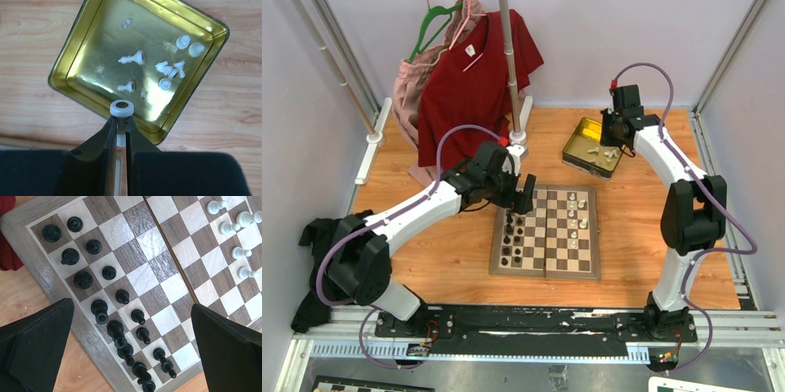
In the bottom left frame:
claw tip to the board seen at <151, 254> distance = 10 centimetres
